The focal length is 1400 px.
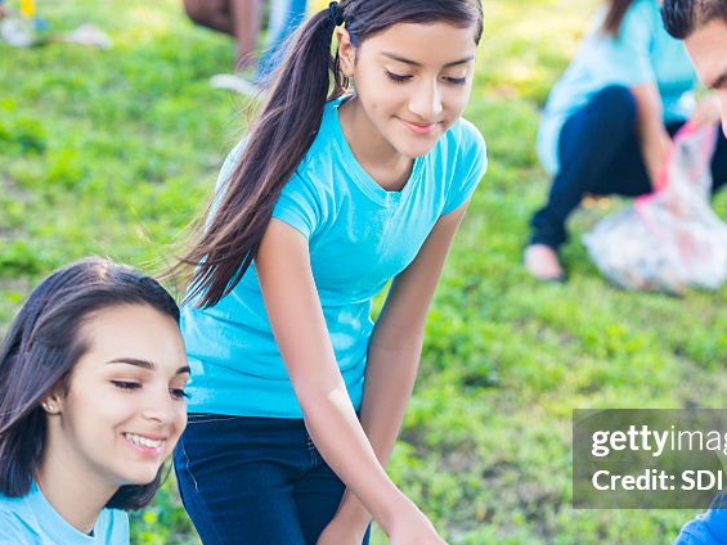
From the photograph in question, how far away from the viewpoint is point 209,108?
6.69 metres

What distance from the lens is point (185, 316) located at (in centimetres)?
265

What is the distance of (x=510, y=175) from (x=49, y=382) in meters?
4.16

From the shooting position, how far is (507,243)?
560 centimetres

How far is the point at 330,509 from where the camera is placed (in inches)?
102

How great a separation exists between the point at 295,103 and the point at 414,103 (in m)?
0.21

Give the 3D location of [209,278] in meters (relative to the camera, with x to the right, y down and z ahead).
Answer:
(-0.26, 0.01, 2.42)

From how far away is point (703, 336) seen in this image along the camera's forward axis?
16.4 ft

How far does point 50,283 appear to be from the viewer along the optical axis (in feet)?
7.94

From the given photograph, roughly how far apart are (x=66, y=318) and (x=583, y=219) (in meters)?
4.01

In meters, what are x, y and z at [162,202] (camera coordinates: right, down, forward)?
(-0.78, -0.27, 5.50)

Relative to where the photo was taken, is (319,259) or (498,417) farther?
(498,417)

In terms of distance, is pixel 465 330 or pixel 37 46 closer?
pixel 465 330

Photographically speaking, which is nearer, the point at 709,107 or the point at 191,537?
the point at 191,537

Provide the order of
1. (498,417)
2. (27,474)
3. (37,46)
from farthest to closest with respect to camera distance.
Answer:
1. (37,46)
2. (498,417)
3. (27,474)

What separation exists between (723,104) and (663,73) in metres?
3.75

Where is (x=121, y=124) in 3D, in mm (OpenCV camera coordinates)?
(-1085, -667, 6411)

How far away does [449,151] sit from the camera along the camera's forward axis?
2.63 m

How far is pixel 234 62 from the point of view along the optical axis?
23.9 ft

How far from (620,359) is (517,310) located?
1.57 feet

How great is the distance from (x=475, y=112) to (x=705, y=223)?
1.77 metres

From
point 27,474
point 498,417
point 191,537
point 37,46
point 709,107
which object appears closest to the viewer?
point 27,474

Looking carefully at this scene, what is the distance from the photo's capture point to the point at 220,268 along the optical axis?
2380 mm
